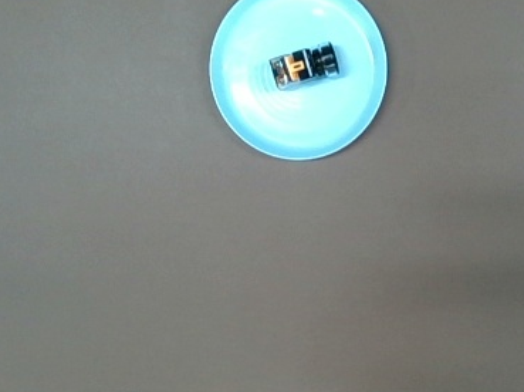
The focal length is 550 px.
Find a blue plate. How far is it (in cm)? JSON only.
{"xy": [308, 121], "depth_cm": 59.1}
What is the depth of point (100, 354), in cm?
64.2
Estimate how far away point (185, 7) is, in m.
0.58
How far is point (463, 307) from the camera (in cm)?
62.3
